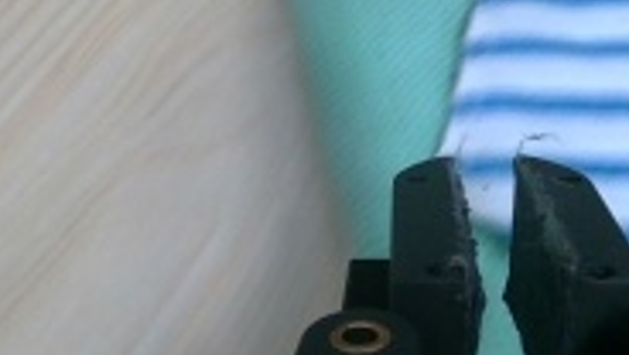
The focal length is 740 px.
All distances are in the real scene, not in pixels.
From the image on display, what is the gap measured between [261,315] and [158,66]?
72mm

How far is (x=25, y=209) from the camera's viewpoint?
0.184 m

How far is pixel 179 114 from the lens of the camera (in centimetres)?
19.4

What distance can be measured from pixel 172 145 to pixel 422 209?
11.5 centimetres

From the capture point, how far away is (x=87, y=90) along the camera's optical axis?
19.8cm

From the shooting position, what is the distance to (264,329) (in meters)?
0.169

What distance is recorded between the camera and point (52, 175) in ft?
0.616

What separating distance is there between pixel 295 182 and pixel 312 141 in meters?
0.012

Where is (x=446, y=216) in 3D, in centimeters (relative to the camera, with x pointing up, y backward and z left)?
(-0.4, -8.4, -1.5)

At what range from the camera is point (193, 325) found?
0.559ft

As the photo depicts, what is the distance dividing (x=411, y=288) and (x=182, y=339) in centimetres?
10.5

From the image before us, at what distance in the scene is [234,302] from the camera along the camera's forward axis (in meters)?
0.172

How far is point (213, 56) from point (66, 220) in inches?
2.17

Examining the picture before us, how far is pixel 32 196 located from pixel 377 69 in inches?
3.42

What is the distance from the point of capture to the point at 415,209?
0.280 ft

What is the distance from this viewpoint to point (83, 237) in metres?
0.181

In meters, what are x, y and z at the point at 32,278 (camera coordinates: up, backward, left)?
(-0.023, -0.177, 0.062)

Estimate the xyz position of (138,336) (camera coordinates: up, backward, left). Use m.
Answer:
(-0.035, -0.170, 0.038)
